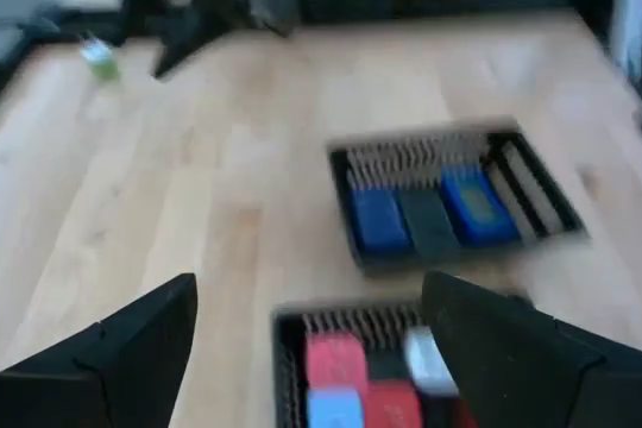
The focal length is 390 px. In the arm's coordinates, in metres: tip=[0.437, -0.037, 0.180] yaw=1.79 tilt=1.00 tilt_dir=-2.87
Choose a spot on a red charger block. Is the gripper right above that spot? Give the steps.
Red charger block: pixel (337, 363)
Spot straight below the gripper: (309, 394)
Gap right in the image ≈ 0.016 m
Gap up in the image ≈ 0.018 m
Image right, in the arm's axes = (cos(yaw), sin(yaw)) = (cos(1.79), sin(1.79)) = (-0.217, 0.976)
Image up, in the arm's axes = (-sin(yaw), cos(yaw)) = (-0.976, -0.217)
Move = gap right × image right + gap up × image up = 0.016 × (-0.217, 0.976) + 0.018 × (-0.976, -0.217) = (-0.021, 0.012) m
Goal = tip + move = (0.437, -0.037) + (-0.021, 0.012) = (0.416, -0.025) m
Distance to move = √((-0.021)² + 0.012²) = 0.024 m
Lined up (within 0.02 m)? 0.024 ≥ 0.02, so no
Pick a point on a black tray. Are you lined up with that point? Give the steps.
Black tray: pixel (548, 218)
Spot straight below the gripper: (309, 394)
Gap right in the image ≈ 0.176 m
Gap up in the image ≈ 0.114 m
Image right, in the arm's axes = (cos(yaw), sin(yaw)) = (cos(1.79), sin(1.79)) = (-0.217, 0.976)
Image up, in the arm's axes = (-sin(yaw), cos(yaw)) = (-0.976, -0.217)
Move = gap right × image right + gap up × image up = 0.176 × (-0.217, 0.976) + 0.114 × (-0.976, -0.217) = (-0.149, 0.147) m
Goal = tip + move = (0.437, -0.037) + (-0.149, 0.147) = (0.288, 0.110) m
Distance to move = √((-0.149)² + 0.147²) = 0.209 m
Lined up (within 0.02 m)? 0.209 ≥ 0.02, so no
